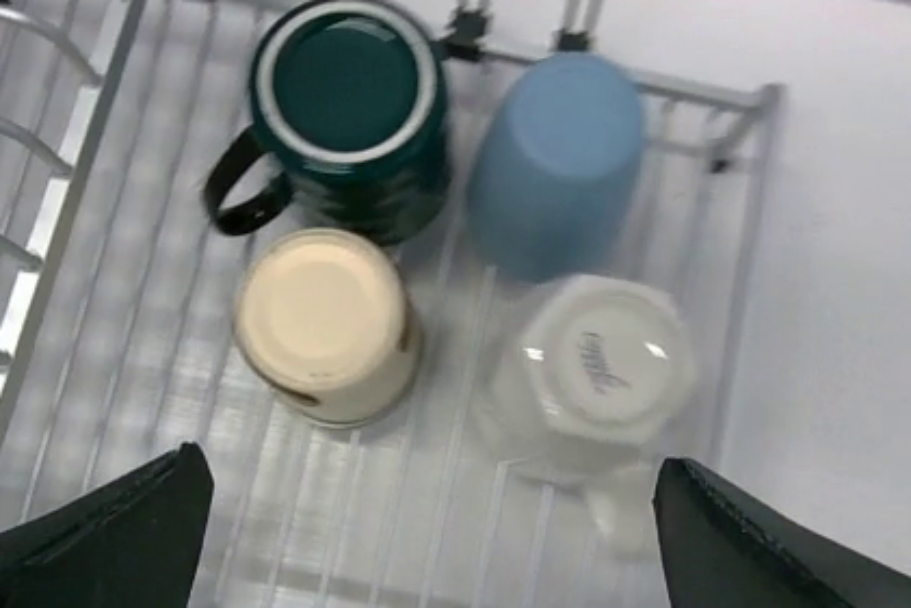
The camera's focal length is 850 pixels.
(1) Which side of the blue tumbler, left or right in the camera view, faces away from the dark teal mug at [345, 85]?
Solution: right
(2) Loading items starting from the right side of the image, is the white mug at [325, 323] loaded before or after the blue tumbler?
Solution: after
(3) Which side should I shove the dish rack at [81, 381] from, right or left, so it slides out of the frame across the more distant side edge?
Solution: left
